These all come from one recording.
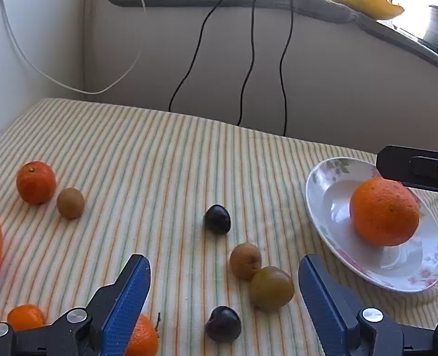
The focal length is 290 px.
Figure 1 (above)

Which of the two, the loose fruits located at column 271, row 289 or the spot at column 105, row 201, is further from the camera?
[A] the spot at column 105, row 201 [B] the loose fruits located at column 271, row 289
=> [A] the spot at column 105, row 201
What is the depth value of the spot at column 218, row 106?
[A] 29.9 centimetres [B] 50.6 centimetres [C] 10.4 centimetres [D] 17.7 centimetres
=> [B] 50.6 centimetres
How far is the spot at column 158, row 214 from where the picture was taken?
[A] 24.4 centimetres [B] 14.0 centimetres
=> [A] 24.4 centimetres
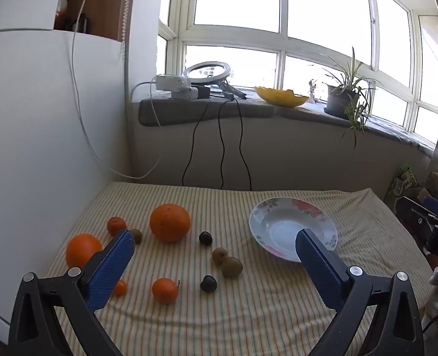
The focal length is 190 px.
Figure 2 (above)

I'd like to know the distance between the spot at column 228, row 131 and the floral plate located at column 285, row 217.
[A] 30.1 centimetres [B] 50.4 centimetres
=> [A] 30.1 centimetres
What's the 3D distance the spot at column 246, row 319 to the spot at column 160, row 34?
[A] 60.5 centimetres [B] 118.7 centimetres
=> [B] 118.7 centimetres
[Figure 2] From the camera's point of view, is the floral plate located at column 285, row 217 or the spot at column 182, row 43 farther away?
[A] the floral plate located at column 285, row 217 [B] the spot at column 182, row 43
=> [B] the spot at column 182, row 43
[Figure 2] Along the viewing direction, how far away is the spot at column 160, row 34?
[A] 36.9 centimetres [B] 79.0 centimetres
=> [B] 79.0 centimetres
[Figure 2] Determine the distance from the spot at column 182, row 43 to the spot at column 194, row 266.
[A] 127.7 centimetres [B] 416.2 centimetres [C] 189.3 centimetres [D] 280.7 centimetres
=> [A] 127.7 centimetres
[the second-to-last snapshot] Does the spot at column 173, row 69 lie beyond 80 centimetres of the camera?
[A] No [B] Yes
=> [A] No
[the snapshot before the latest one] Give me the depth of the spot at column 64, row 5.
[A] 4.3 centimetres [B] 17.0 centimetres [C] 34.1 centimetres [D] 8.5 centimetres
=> [C] 34.1 centimetres
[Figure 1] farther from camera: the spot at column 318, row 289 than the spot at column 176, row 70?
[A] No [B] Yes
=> [A] No
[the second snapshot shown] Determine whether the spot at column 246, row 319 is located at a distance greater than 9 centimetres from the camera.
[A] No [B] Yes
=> [B] Yes
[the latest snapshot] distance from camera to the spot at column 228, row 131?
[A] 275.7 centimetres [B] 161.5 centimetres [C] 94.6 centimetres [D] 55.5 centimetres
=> [D] 55.5 centimetres
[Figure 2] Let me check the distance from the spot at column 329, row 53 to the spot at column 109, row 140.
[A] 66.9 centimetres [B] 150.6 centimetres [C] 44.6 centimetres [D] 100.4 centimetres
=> [B] 150.6 centimetres
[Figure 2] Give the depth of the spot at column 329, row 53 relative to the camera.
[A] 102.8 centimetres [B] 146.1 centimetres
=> [A] 102.8 centimetres
